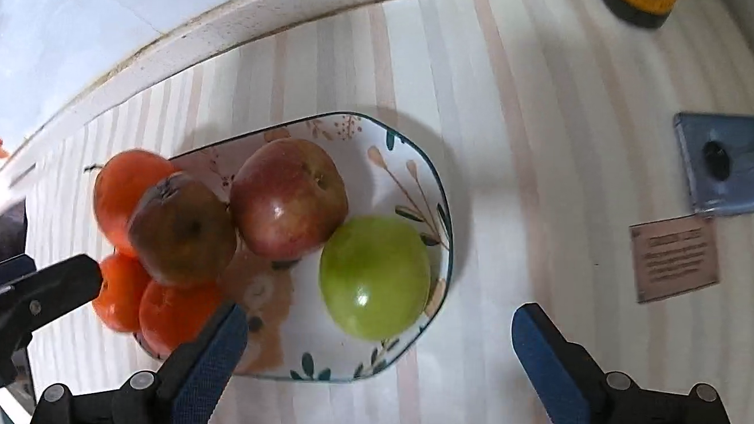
- Starting at the red apple and applying the offset to the small brown printed card near x=675, y=255 twice, on which side of the small brown printed card near x=675, y=255 do you land, left or right?
= right
- In a mirrored copy of this image, which would be further right, the red apple or the small brown printed card near x=675, y=255?
= the red apple
- Splitting the photo down the middle, which half would be wrong to throw away if the brown round fruit near x=181, y=229 is needed, right or left?
= left
